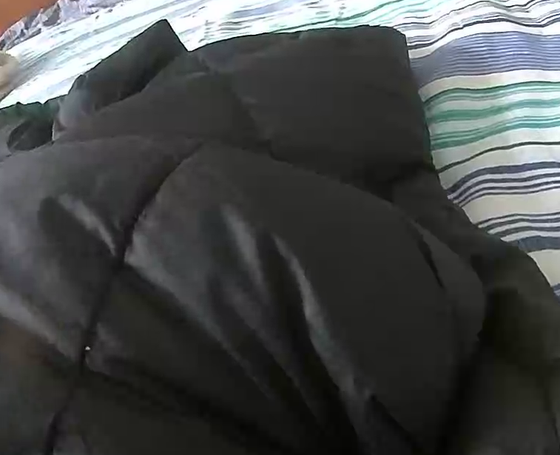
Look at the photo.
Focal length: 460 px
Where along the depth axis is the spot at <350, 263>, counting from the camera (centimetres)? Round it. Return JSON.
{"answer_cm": 10}

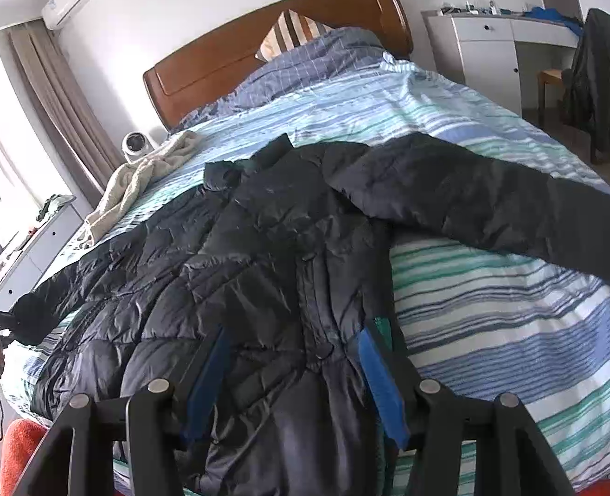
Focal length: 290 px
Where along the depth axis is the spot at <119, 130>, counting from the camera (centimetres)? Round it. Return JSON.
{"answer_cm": 197}

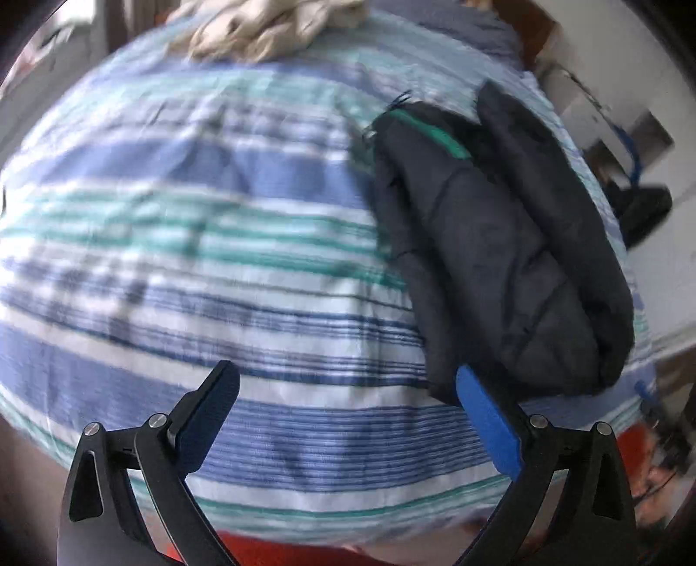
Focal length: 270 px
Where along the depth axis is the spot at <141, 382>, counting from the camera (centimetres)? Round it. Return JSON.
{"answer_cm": 14}

